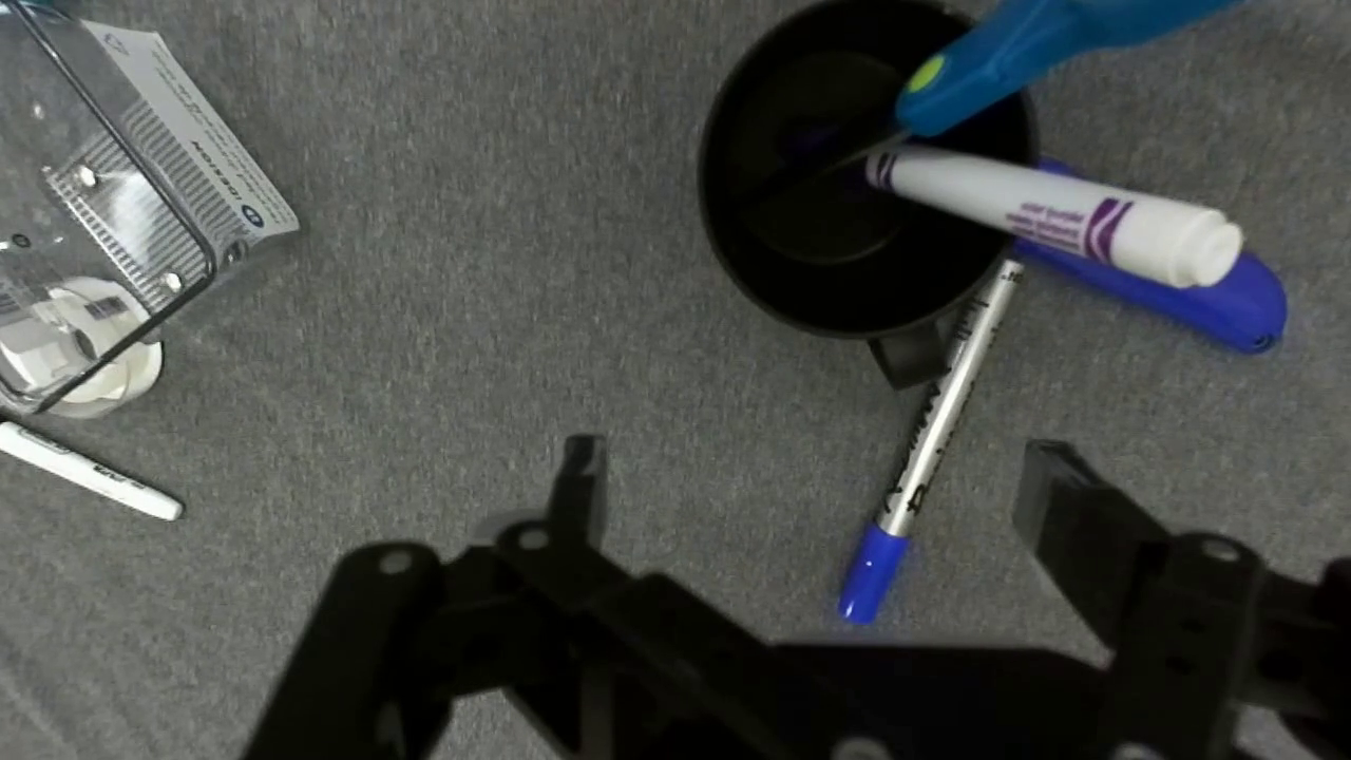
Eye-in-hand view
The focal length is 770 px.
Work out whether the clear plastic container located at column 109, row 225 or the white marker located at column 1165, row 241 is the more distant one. clear plastic container
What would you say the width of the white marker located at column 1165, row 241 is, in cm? 1.4
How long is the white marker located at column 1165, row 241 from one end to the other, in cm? 9.3
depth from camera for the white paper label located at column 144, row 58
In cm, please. 27.0
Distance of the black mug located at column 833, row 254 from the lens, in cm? 27.3
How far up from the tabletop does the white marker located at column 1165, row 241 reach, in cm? 15.6
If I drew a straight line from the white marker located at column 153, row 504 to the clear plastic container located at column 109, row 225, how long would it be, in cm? 12.8
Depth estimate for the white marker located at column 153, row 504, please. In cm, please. 36.0
